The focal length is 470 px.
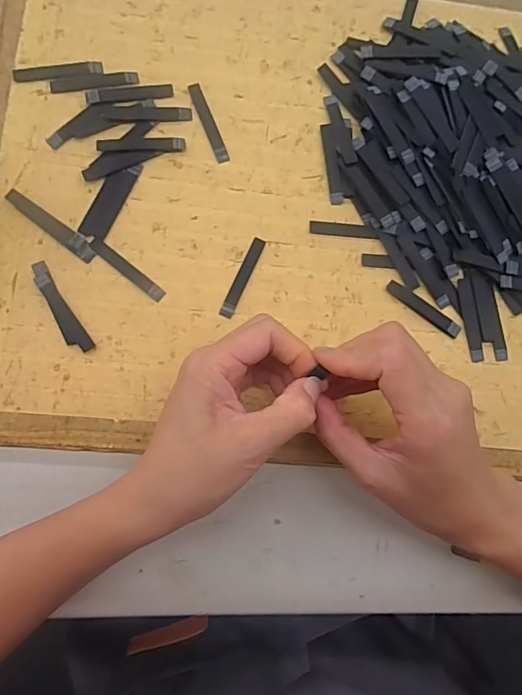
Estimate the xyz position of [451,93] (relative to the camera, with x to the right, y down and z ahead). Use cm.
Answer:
(14.0, -18.7, 34.7)

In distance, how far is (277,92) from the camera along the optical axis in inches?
13.83

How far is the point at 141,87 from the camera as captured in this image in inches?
13.31

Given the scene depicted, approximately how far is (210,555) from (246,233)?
0.721 ft

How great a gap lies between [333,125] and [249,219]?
97 mm

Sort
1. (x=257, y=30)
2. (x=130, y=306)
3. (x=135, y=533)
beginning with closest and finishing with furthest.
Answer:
(x=135, y=533)
(x=130, y=306)
(x=257, y=30)

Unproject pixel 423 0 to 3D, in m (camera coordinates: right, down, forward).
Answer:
(0.130, -0.277, 0.376)

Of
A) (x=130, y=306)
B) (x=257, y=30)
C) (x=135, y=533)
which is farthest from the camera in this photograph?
(x=257, y=30)

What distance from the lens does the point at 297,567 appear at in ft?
1.042

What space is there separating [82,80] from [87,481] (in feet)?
0.922

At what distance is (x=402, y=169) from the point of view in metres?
0.340

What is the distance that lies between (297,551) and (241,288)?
18.4 centimetres

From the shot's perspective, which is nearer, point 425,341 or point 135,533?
point 135,533

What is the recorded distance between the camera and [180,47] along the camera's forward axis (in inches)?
13.71

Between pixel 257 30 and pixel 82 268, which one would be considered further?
pixel 257 30

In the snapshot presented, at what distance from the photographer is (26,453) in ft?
1.024

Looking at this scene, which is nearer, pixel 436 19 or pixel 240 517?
pixel 240 517

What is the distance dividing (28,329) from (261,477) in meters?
0.183

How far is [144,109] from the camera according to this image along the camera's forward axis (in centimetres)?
33.6

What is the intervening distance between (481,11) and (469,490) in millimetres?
377

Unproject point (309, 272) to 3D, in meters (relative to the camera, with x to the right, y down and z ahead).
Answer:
(0.034, -0.053, 0.335)

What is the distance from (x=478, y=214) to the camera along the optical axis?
33.8 cm

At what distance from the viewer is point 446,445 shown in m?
0.233
